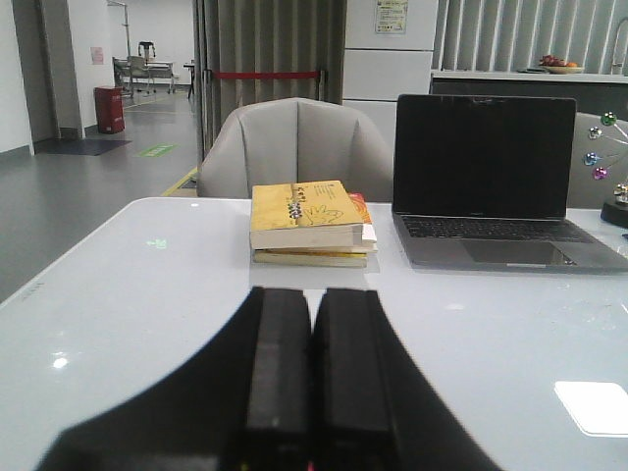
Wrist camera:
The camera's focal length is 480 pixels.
Query: Checking: how far is the spot at x=217, y=455 from my camera right now? In centimetres, please. Answer in a sentence.
Result: The spot at x=217, y=455 is at a depth of 6.1 cm.
Query: What is the Euclidean distance between the spot at x=352, y=426 and the spot at x=217, y=455? In centimetres, please. Answer in a sentence.
Result: A string stretched from the spot at x=352, y=426 to the spot at x=217, y=455 would measure 2.0 cm.
Query: I wonder if the spot at x=158, y=342 is further away from the camera than the spot at x=241, y=376.
Result: Yes.
Query: Report the point-to-point distance between the spot at x=241, y=376 and the spot at x=287, y=300. In centimetres, please. Answer in a sentence.
Result: Going straight from the spot at x=241, y=376 to the spot at x=287, y=300 covers 3.2 cm.
Query: the depth at the spot at x=287, y=300? In centimetres, please. Answer in a sentence.
Result: From the lens, the spot at x=287, y=300 is about 11.1 cm away.
Query: the depth at the spot at x=276, y=166? In centimetres, please. Answer in a sentence.
Result: Measured from the camera, the spot at x=276, y=166 is 116.9 cm away.
Query: depth of the spot at x=440, y=235
In centimetres, please. Answer in a sentence.
Result: The spot at x=440, y=235 sits 73.4 cm from the camera.
